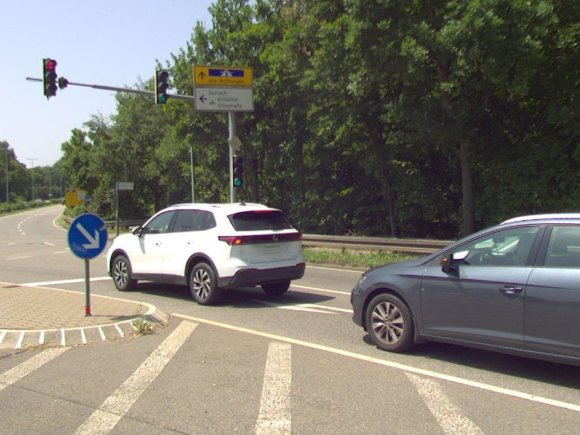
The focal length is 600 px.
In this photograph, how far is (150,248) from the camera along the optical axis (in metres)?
10.9

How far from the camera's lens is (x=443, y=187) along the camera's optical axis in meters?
21.1

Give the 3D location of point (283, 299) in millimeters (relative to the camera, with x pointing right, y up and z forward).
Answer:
(-115, -1326, 10093)

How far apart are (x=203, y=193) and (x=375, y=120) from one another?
13.5 m

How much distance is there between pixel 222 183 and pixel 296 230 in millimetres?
23947

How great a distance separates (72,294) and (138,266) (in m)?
1.50

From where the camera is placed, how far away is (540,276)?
206 inches

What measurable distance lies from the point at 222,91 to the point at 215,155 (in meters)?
5.13

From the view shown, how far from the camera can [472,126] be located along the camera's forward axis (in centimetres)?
1799

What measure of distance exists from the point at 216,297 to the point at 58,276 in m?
6.38

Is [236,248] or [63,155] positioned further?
[63,155]

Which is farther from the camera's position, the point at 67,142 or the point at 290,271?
the point at 67,142

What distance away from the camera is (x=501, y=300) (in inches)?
215

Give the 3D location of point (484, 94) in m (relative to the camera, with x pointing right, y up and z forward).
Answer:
(6.74, 4.17, 21.13)

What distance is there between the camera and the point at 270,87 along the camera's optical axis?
2279 cm

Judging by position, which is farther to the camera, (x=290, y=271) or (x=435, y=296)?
(x=290, y=271)

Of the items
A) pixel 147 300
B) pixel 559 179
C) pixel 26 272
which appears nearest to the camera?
pixel 147 300

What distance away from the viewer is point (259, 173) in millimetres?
27756

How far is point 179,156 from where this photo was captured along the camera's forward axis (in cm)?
3473

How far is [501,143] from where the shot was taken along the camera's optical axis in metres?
17.9

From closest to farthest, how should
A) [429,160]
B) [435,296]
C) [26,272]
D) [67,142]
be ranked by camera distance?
[435,296] → [26,272] → [429,160] → [67,142]

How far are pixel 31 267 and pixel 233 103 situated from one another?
9.07 m

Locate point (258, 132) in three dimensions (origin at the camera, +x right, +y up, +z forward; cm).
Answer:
(-128, 330, 2413)
